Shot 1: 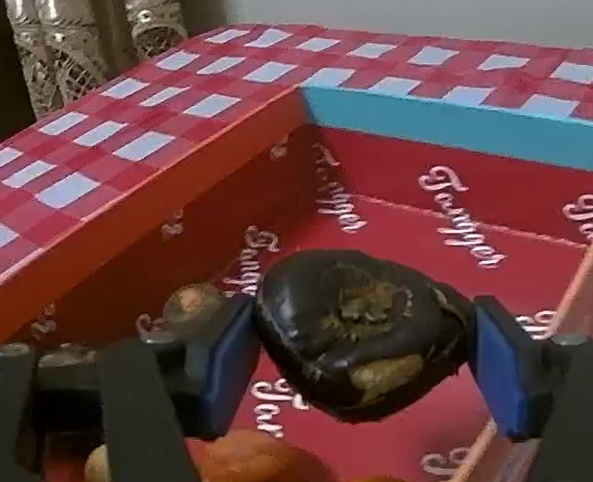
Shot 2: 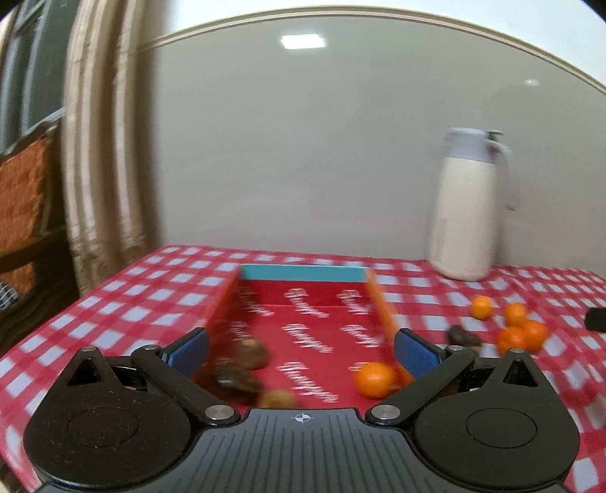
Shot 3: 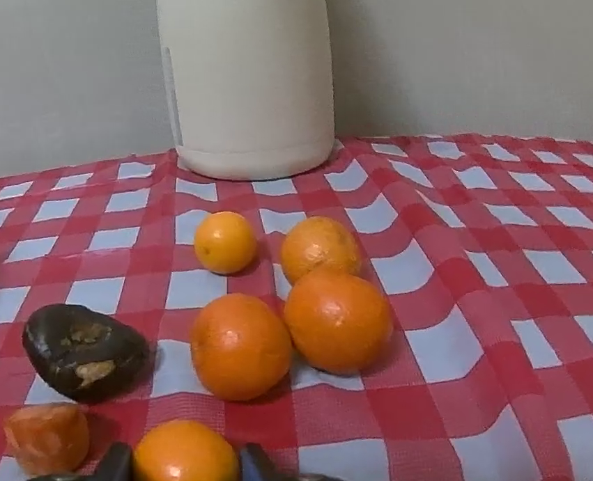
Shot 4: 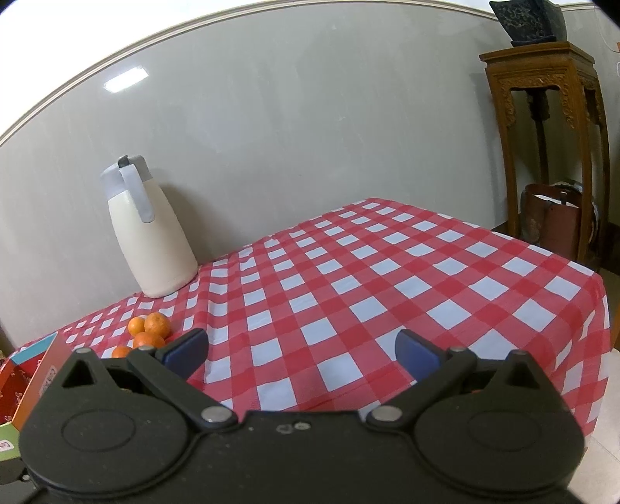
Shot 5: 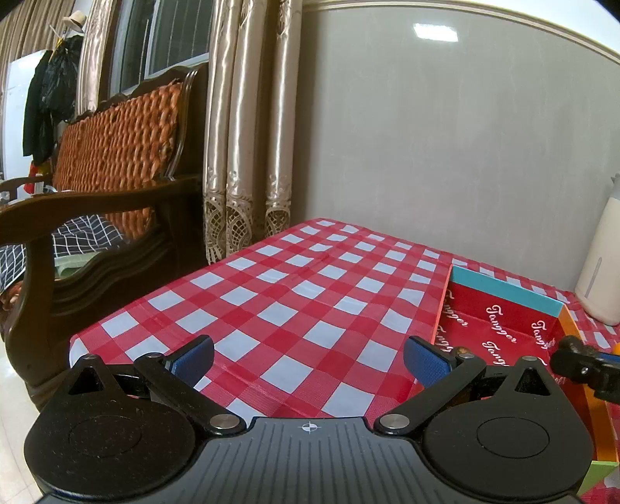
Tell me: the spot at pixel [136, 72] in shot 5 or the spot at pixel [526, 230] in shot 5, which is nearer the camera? the spot at pixel [526, 230] in shot 5
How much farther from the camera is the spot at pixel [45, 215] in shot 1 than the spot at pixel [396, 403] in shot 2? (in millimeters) 322 mm
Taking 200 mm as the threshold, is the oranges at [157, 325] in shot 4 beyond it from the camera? yes
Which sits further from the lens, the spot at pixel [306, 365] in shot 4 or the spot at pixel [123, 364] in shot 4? the spot at pixel [306, 365] in shot 4
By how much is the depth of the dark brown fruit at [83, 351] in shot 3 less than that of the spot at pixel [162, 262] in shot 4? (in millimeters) 303 mm
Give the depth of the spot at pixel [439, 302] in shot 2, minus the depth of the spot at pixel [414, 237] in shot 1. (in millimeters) 82 mm
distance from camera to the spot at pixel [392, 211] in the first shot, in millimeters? about 318 mm
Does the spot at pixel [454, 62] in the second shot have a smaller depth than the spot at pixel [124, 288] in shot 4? yes
